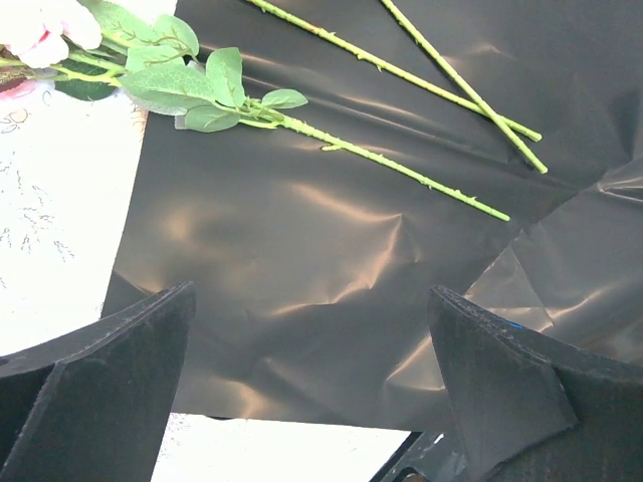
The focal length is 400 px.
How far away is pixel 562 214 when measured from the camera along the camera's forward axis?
0.373 metres

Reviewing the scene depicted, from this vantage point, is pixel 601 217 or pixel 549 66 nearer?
pixel 549 66

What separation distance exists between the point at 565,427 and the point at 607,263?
412mm

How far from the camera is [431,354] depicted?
1.167ft

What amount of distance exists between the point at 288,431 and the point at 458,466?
0.183m

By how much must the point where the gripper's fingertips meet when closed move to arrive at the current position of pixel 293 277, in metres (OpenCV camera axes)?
(-0.014, 0.008, 0.166)

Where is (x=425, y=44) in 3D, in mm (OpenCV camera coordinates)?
(91, -162, 316)

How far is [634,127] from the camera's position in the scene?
0.378 metres

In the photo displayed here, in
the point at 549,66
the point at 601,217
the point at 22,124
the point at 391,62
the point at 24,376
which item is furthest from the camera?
the point at 601,217

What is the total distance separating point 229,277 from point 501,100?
0.912 feet

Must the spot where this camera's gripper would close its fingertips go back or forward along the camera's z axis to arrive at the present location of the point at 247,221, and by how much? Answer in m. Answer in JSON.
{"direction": "forward", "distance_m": 0.154}

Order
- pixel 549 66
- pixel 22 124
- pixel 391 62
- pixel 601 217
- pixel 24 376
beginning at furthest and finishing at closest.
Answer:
pixel 601 217
pixel 549 66
pixel 391 62
pixel 22 124
pixel 24 376

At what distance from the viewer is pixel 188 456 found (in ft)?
1.044

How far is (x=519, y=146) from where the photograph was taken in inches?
13.57

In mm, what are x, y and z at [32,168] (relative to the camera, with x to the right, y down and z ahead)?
(-193, -53, 267)

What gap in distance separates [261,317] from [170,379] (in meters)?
0.188

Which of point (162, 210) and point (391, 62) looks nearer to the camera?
point (162, 210)

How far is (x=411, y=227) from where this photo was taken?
1.101 ft

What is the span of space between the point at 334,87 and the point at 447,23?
114 millimetres

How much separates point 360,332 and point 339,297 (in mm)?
37

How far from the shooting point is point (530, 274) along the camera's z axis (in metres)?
0.372

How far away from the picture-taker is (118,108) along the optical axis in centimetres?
27.5

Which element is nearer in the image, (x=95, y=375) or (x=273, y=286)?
(x=95, y=375)

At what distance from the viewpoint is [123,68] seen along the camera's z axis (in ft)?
0.811

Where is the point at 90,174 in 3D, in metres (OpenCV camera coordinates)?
(-0.157, -0.050, 0.276)

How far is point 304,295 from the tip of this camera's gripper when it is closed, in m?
0.171

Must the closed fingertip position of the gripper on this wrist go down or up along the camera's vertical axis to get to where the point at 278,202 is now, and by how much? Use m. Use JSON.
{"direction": "up", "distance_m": 0.051}
